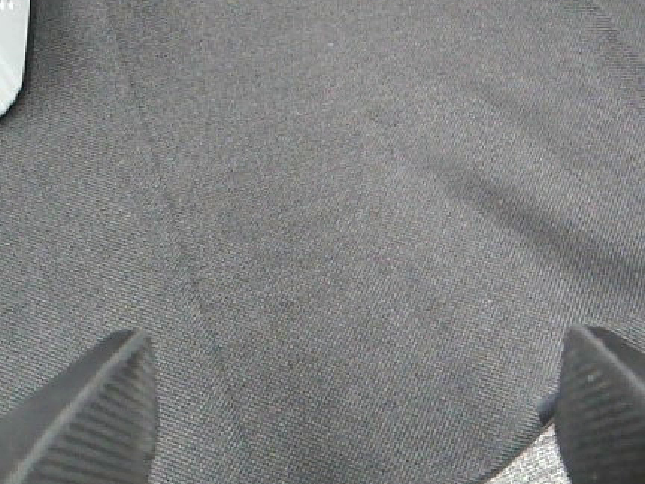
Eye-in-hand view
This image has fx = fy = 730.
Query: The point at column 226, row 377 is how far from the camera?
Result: 35.0 cm
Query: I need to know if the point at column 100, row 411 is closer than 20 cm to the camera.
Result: yes
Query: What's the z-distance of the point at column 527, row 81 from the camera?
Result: 41.6 cm
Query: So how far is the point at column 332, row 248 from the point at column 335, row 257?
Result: 0.5 cm
